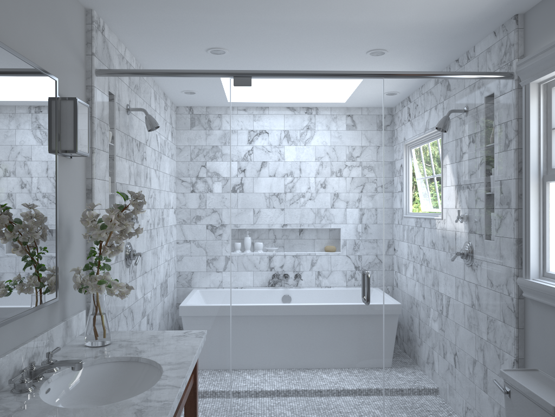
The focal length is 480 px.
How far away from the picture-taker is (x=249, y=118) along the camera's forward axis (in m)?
7.64

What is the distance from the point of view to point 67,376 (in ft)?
6.20

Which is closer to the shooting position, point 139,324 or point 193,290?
point 139,324

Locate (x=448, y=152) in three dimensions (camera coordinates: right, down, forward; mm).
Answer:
(2249, -738, 6321)

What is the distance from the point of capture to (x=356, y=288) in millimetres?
6494

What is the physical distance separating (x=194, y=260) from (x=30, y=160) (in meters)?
4.95

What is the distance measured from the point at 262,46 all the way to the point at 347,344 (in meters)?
3.66

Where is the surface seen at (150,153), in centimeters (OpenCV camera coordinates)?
(-174, -75, 657)

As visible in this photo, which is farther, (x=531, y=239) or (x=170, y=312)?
(x=170, y=312)

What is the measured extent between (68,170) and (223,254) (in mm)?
4472

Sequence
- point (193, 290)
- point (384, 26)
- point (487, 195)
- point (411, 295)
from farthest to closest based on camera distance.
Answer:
point (193, 290)
point (411, 295)
point (487, 195)
point (384, 26)

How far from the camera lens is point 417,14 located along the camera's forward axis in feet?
8.55

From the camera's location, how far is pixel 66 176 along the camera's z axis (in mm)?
2268

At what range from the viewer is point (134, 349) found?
2.13 m

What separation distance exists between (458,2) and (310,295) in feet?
14.8

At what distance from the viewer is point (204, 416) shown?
15.6 ft

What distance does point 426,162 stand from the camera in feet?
22.4

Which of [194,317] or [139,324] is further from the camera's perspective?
[194,317]

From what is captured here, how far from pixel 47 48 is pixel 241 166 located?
521 centimetres

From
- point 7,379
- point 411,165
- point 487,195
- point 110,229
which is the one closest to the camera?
point 7,379

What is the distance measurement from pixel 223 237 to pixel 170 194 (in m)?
1.00

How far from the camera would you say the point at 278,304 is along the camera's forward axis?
561 centimetres

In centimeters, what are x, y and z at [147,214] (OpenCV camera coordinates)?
(-164, 7, 608)
